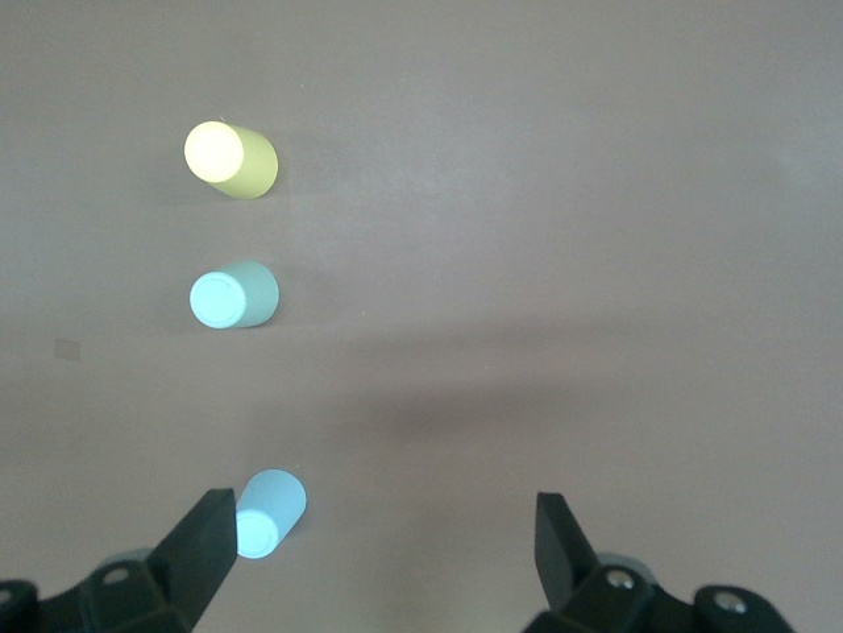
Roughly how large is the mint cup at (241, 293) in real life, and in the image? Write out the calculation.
True size: about 9.6 cm
Edges: (191, 307), (276, 285)
Size in the image = sqrt((276 - 191)^2 + (307 - 285)^2) = 88 px
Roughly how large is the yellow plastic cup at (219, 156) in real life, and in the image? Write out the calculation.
True size: about 9.8 cm
Edges: (184, 144), (275, 175)
Size in the image = sqrt((275 - 184)^2 + (175 - 144)^2) = 96 px
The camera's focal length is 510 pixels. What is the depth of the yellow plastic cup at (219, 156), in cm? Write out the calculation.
Depth = focal length * true size / size in the image = 510 * 9.8 / 96 = 52.1 cm
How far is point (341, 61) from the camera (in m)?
0.55
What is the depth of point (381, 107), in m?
0.56
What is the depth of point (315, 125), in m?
0.56
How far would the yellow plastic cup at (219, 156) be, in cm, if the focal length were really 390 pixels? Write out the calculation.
Depth = focal length * true size / size in the image = 390 * 9.8 / 96 = 39.8 cm
